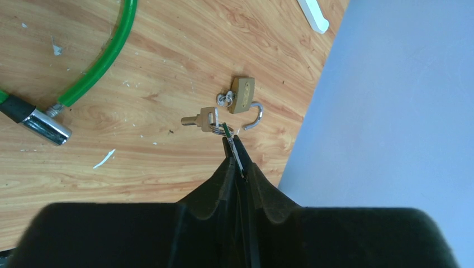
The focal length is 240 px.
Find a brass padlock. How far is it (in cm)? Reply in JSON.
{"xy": [242, 89], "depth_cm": 43.8}
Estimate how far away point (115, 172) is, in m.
0.33
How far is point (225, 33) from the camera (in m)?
0.39
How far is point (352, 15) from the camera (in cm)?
73.7
